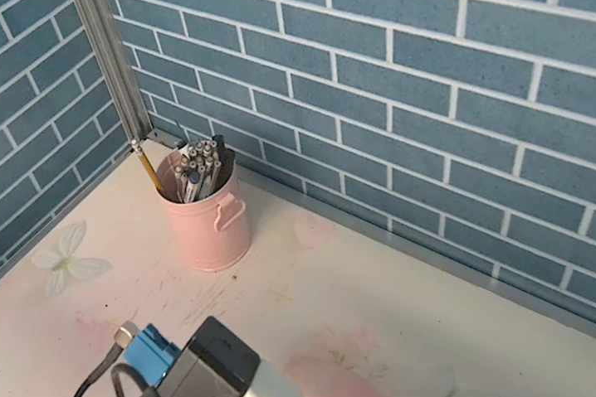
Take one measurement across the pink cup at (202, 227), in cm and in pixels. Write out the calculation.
Actual span ≈ 8.3 cm
Edge pixels: (175, 237), (245, 214)
Span in pixels = √((245 − 175)² + (237 − 214)²) = 74 px
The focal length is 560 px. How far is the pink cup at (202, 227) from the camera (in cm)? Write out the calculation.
Distance from the camera = focal length × actual span / span in pixels = 560 × 8.3 / 74 = 62.8 cm
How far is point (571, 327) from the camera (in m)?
0.549
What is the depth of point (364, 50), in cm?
53.7
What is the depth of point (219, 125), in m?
0.783
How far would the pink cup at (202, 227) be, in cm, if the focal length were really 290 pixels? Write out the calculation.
Distance from the camera = focal length × actual span / span in pixels = 290 × 8.3 / 74 = 32.5 cm
